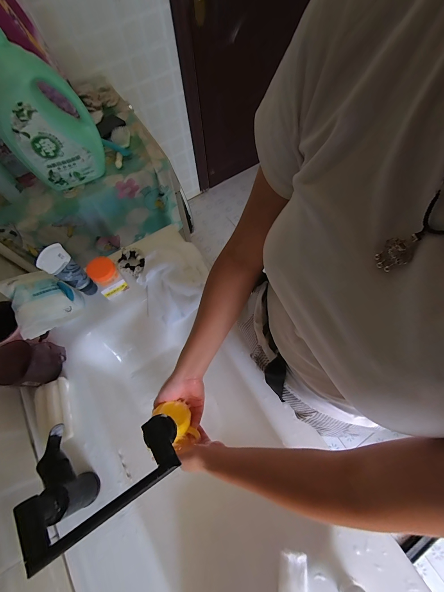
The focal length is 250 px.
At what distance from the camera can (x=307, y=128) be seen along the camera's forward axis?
20.3 centimetres

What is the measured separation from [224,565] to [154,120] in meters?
1.63

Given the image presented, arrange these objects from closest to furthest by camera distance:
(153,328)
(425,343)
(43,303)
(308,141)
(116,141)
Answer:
(425,343)
(308,141)
(43,303)
(153,328)
(116,141)

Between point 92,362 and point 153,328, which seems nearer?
point 92,362

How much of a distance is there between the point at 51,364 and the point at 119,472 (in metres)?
0.25

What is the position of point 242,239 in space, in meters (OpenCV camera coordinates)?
(0.029, -0.081, 0.367)

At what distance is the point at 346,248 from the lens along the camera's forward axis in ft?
0.64

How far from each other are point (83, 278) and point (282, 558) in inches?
25.54

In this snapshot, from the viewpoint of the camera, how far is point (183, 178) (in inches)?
65.49

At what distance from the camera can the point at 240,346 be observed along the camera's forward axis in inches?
21.82

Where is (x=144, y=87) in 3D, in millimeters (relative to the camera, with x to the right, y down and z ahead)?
(-350, -945, 1148)

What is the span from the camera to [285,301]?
25.9 centimetres

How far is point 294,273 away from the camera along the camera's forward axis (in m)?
0.24

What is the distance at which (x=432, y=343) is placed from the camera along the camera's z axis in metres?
0.16

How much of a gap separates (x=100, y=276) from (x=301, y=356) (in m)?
0.45

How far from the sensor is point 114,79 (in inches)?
41.68

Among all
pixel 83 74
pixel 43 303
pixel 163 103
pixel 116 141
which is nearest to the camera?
pixel 43 303

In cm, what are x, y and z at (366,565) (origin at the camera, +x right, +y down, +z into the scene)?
(23.5, 43.9, 41.3)

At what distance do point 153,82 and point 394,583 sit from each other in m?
1.72

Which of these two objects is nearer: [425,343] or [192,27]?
[425,343]

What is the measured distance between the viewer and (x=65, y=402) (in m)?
0.51

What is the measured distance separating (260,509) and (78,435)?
388 millimetres

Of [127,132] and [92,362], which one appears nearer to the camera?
[92,362]
